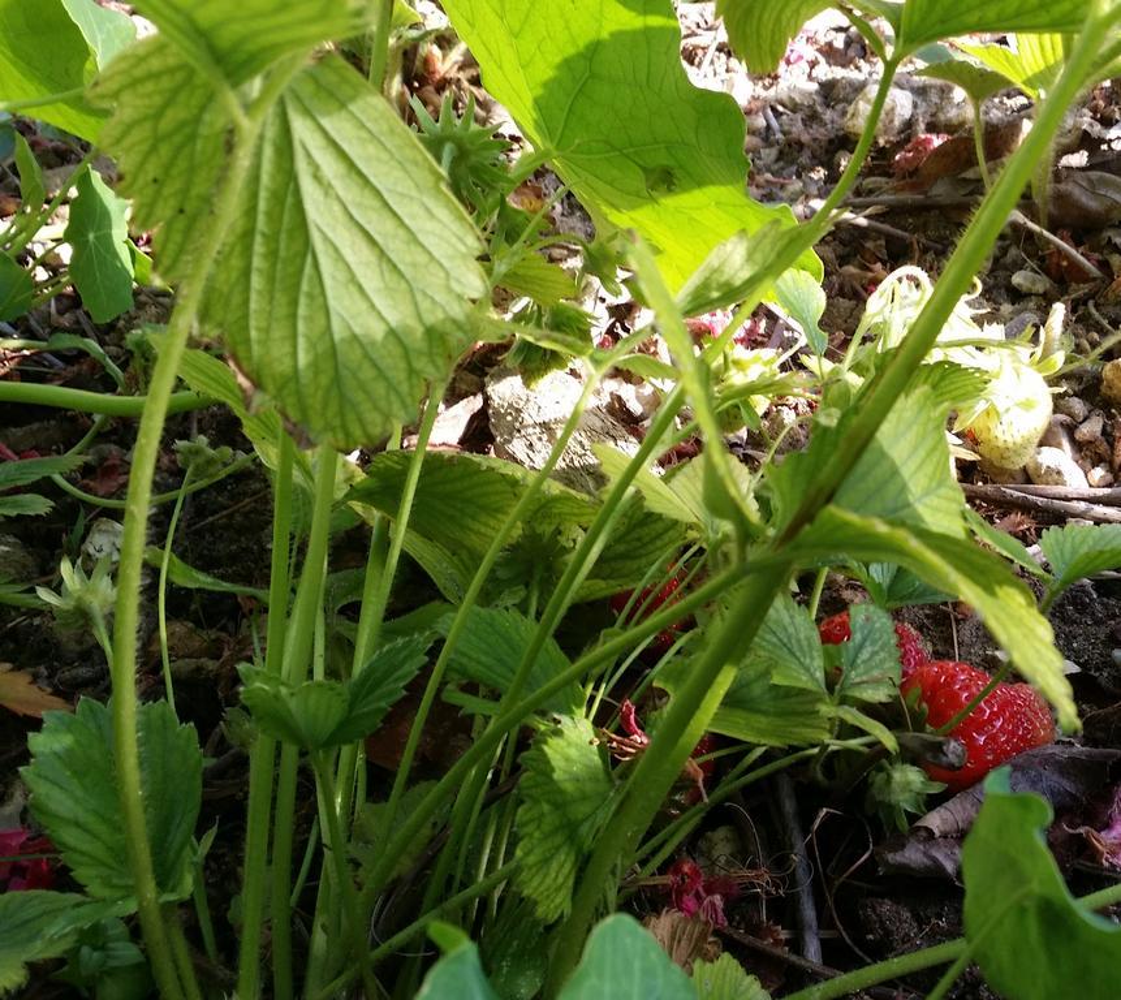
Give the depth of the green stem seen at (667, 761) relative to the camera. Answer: 20.8 centimeters
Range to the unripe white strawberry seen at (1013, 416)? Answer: 35.5 centimeters
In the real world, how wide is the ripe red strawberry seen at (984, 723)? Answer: 2.7 centimeters
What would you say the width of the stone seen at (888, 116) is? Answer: 2.0 centimeters
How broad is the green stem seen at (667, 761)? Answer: 0.5 centimeters
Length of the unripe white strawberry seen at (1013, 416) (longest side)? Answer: 2.4 centimeters
